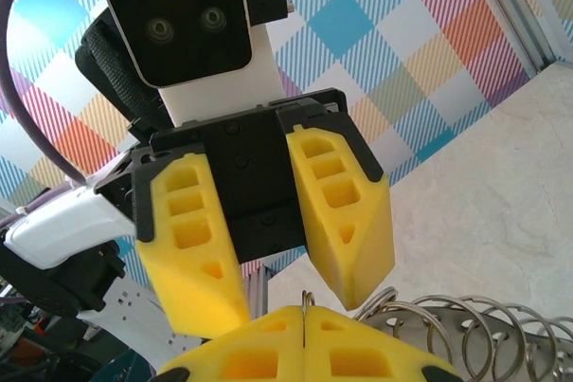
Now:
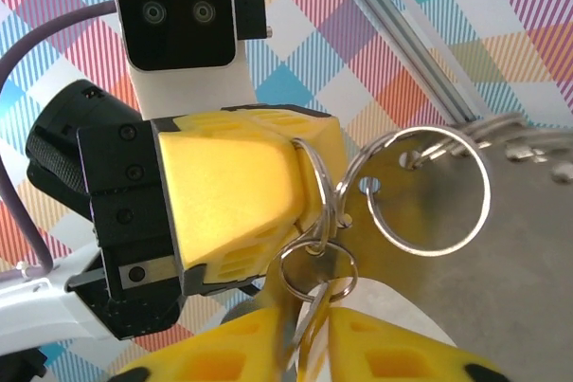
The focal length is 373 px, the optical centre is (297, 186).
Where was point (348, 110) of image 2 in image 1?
[410, 42]
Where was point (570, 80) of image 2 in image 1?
out of view
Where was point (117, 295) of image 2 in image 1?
moved
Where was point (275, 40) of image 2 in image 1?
out of view
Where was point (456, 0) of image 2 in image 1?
out of view
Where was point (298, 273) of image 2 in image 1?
moved
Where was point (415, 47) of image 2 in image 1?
out of view
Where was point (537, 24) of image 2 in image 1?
out of view
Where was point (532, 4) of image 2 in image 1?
out of view
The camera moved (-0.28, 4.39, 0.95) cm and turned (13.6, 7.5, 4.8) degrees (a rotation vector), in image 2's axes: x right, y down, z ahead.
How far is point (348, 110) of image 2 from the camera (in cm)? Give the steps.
Same point in image 1: (410, 42)
Lens distortion: small
Without the rotation = (410, 42) rotated by (-13.6, -7.5, -4.8) degrees = (345, 133)
Disparity in y = 133 - 110 = 23 px
Pixels from centre = 133 - 186 = -53 px
Depth = (focal length * move down - pixels from centre * move ahead) / disparity = (373 * 4.39 - (-53) * 0.95) / 23 = (1637.47 - (-50.35)) / 23 = 1687.82 / 23 = 73.4 cm
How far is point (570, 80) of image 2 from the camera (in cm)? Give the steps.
Same point in image 1: out of view, so can't triangulate
Depth by eye: about 49.0 cm
